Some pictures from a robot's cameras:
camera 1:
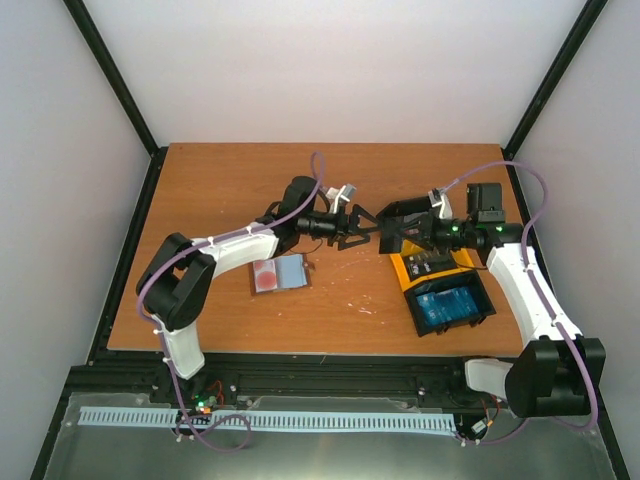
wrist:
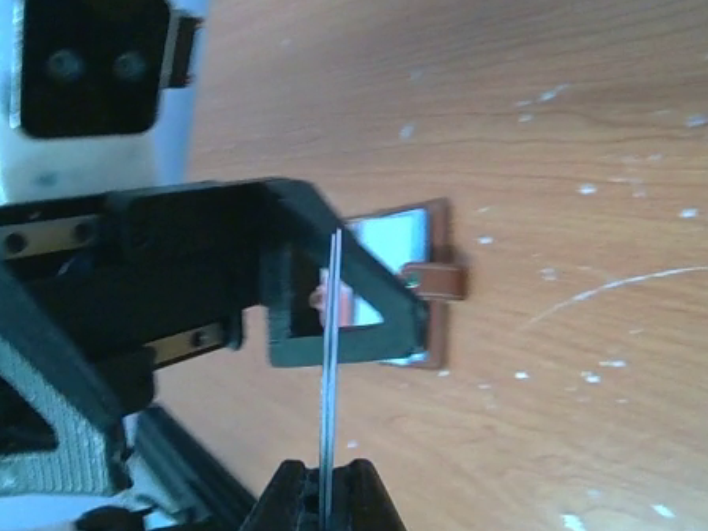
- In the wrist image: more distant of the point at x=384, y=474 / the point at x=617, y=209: point at x=384, y=474
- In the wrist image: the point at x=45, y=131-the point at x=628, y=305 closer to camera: point at x=45, y=131
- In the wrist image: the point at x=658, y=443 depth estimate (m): 0.272
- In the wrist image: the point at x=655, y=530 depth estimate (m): 0.269
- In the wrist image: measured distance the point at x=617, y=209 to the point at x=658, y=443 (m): 0.107
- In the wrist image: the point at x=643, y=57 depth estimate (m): 0.293
